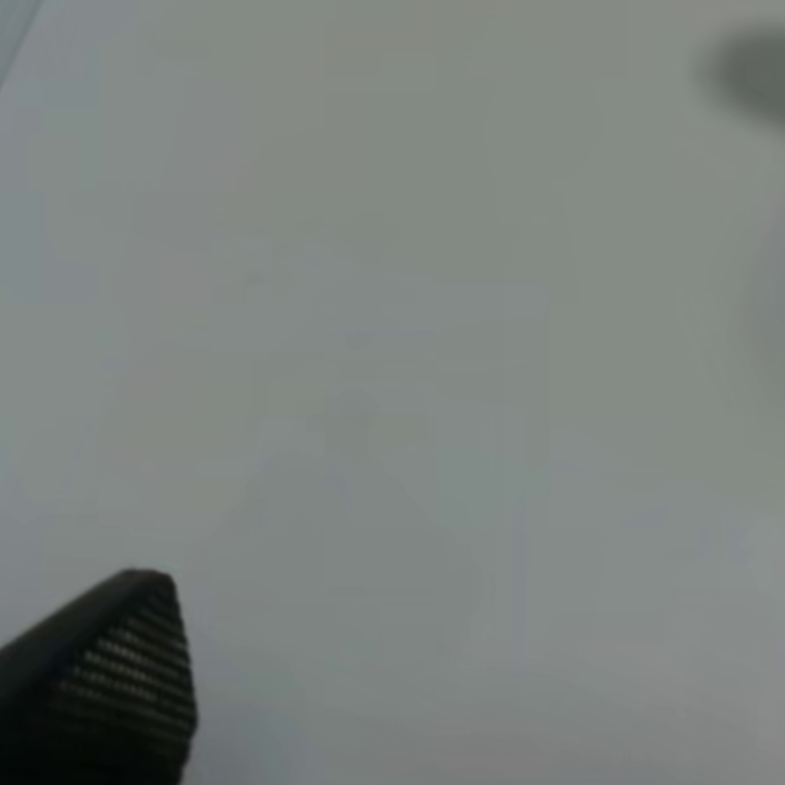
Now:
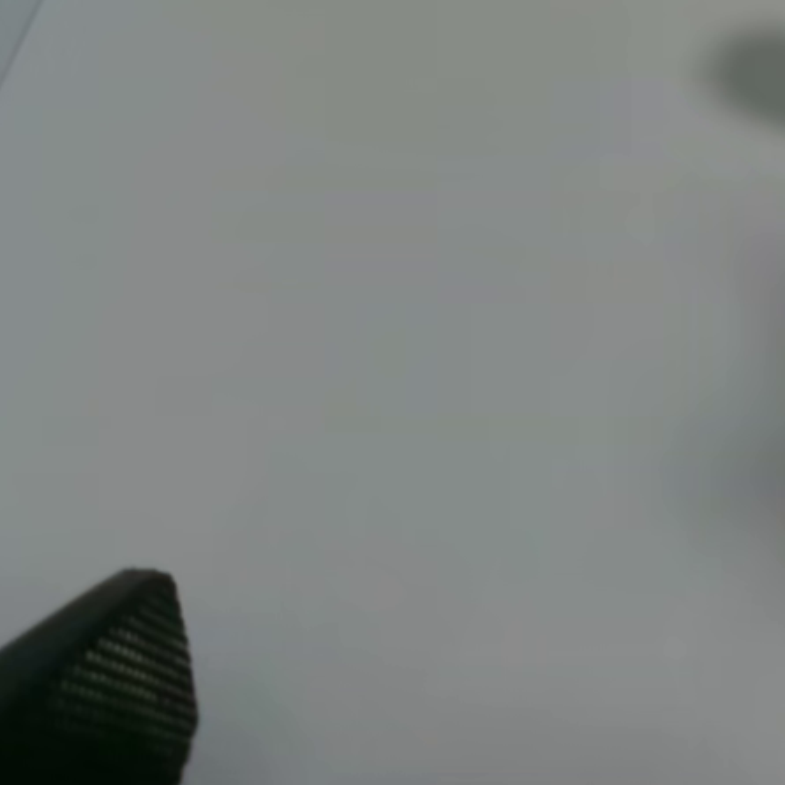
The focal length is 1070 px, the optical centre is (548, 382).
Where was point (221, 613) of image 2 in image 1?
[222, 616]
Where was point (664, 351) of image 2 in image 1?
[666, 352]
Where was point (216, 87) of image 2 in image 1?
[214, 88]
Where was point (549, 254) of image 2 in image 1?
[550, 255]
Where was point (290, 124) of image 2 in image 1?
[288, 125]
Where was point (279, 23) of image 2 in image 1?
[277, 24]
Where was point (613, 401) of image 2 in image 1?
[615, 402]
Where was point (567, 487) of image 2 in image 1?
[569, 489]
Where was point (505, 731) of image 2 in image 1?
[509, 734]
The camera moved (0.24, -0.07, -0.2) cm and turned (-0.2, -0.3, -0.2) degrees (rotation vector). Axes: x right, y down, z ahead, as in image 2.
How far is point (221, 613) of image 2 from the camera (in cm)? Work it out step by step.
In image 1: (222, 616)
Lens distortion: small
With the camera's turn undone = (222, 616) rotated by (0.2, 0.3, 0.2) degrees = (228, 611)
Disparity in x = 228 - 221 = 7 px, too small to triangulate
Depth by eye: about 34.2 cm
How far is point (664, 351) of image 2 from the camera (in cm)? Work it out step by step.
In image 1: (666, 352)
Lens distortion: small
With the camera's turn undone = (666, 352) rotated by (0.2, 0.3, 0.2) degrees = (672, 349)
Disparity in x = 672 - 664 = 8 px, too small to triangulate
Depth by eye: about 40.6 cm
